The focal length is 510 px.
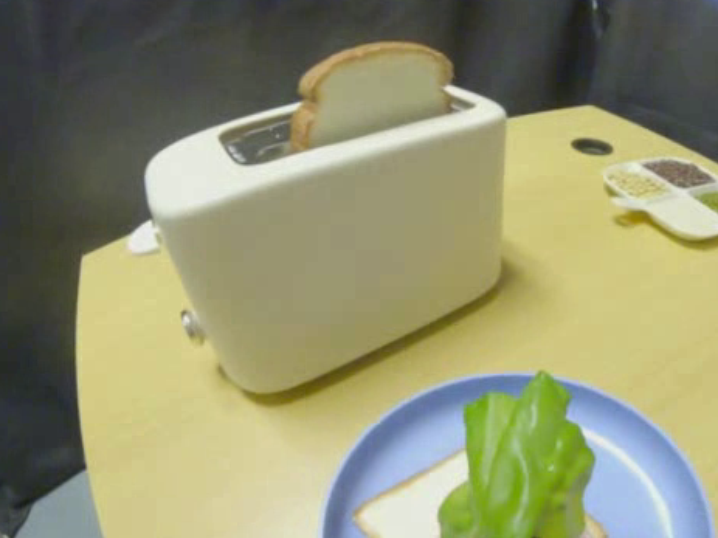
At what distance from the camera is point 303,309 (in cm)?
29.3

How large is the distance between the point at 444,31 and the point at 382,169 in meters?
0.63

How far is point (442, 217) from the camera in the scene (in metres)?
0.30

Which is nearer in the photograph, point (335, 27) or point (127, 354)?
point (127, 354)

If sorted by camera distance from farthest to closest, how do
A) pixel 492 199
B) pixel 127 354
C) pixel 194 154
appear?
1. pixel 127 354
2. pixel 492 199
3. pixel 194 154

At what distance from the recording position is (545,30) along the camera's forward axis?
0.75 metres

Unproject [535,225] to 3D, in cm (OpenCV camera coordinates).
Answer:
(16.2, -5.0, 45.5)

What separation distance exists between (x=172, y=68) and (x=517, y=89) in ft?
1.87

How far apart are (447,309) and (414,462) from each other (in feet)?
0.45

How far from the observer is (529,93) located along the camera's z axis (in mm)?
823

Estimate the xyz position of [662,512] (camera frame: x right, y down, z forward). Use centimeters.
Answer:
(15.3, 14.5, 20.0)

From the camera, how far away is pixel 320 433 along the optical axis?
0.30 m

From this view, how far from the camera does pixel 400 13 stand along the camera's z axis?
28.17 inches

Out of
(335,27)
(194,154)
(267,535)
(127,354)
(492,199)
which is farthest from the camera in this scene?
(335,27)

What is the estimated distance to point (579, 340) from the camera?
331 mm

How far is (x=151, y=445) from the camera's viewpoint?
0.31 metres

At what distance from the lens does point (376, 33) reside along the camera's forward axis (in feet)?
2.40

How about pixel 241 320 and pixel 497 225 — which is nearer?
pixel 241 320

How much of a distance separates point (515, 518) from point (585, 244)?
361 mm

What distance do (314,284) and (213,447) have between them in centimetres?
14.0

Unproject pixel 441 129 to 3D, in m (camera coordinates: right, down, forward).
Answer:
(0.040, -0.088, 0.266)

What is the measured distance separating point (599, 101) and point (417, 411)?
0.81 metres
